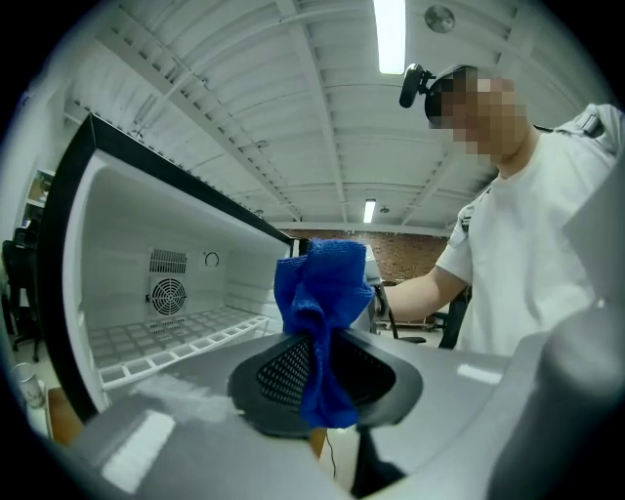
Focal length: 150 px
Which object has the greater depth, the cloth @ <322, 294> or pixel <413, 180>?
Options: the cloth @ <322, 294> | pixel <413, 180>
pixel <413, 180>
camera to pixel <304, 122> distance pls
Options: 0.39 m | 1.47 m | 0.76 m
1.47 m
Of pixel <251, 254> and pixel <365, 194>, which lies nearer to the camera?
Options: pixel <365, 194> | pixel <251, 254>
pixel <251, 254>
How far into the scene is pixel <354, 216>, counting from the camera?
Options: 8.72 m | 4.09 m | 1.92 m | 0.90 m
4.09 m
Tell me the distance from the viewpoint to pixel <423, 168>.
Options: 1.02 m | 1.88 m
1.88 m
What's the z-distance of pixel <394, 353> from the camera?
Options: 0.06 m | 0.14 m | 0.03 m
0.06 m
